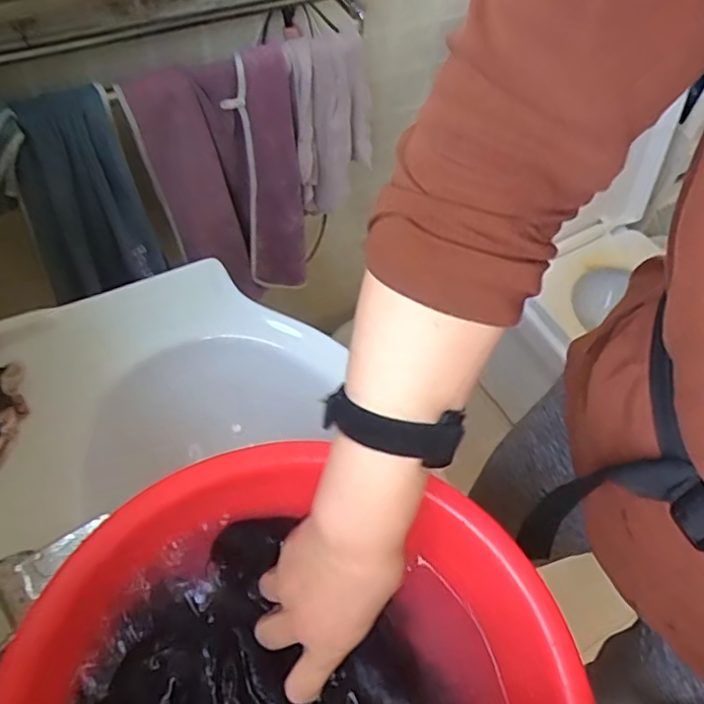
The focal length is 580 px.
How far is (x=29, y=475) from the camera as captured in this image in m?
0.522

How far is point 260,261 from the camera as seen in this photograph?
36.00 inches

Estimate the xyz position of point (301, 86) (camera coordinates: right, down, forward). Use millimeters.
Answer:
(-64, -337, 741)

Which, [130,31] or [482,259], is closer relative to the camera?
[482,259]

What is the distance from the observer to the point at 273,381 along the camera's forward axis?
23.72 inches

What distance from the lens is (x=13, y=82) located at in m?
0.673

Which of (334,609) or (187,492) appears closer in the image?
(334,609)

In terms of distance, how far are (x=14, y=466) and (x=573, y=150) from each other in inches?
20.19

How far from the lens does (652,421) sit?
0.351 metres

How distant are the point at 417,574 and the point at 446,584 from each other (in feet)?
0.075

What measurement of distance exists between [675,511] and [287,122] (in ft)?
2.091

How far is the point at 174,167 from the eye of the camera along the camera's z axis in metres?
0.755

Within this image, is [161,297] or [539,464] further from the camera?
[161,297]

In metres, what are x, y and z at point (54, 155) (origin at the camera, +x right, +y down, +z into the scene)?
(-0.334, -0.220, 0.655)

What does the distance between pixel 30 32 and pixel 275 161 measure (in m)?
0.303

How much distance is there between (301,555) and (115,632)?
143 millimetres

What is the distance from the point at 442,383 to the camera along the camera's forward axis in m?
0.308

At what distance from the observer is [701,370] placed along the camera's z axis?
27.1 centimetres

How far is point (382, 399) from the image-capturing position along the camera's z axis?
310 mm

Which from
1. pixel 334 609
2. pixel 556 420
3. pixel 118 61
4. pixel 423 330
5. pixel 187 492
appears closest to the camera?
pixel 423 330

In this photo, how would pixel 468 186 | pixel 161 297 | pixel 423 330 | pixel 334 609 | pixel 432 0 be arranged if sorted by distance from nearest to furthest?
pixel 468 186 → pixel 423 330 → pixel 334 609 → pixel 161 297 → pixel 432 0

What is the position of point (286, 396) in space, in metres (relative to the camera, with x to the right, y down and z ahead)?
(-0.067, 0.046, 0.602)

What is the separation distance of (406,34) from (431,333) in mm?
763
